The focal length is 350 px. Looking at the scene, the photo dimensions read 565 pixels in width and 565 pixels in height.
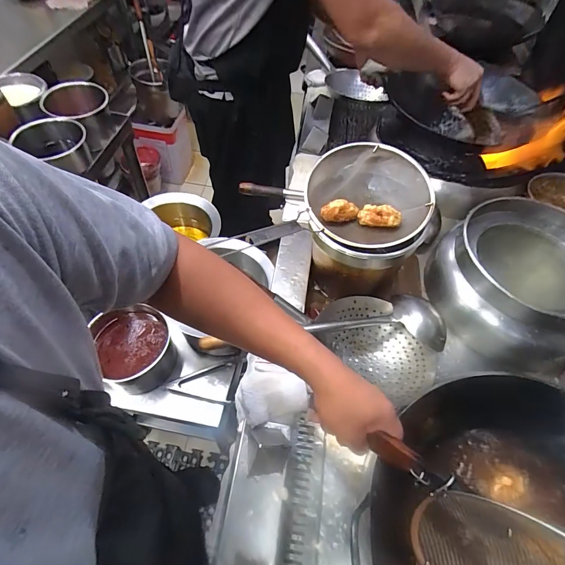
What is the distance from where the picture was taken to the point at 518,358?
693 mm

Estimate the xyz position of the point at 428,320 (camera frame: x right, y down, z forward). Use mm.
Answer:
(296, 77, 707)

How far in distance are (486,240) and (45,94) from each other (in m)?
1.081

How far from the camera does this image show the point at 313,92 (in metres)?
1.110

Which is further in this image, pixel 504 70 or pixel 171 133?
pixel 171 133

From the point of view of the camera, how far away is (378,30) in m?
0.659

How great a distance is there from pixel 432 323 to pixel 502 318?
13.0cm

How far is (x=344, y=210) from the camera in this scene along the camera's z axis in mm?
641

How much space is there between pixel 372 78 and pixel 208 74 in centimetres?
40.0

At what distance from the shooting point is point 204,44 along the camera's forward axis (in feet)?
2.394

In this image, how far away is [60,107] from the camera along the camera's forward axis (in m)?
0.811

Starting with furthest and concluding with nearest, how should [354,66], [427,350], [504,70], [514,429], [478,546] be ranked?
[354,66]
[504,70]
[427,350]
[514,429]
[478,546]

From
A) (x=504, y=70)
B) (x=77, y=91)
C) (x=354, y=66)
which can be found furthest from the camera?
(x=354, y=66)

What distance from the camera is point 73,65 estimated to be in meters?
1.260

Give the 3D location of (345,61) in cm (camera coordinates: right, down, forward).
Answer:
(20.7, -72.9, 114.9)

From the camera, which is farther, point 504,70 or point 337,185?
point 504,70

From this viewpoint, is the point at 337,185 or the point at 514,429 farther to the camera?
the point at 337,185

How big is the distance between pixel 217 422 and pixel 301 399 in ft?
1.255

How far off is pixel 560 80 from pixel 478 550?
1052 mm

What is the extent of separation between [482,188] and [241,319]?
0.797 metres

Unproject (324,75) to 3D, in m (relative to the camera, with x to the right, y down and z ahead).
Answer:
(0.133, -0.658, 1.107)

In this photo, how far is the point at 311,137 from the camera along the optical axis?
94.4 centimetres

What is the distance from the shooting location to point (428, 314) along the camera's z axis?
27.88 inches
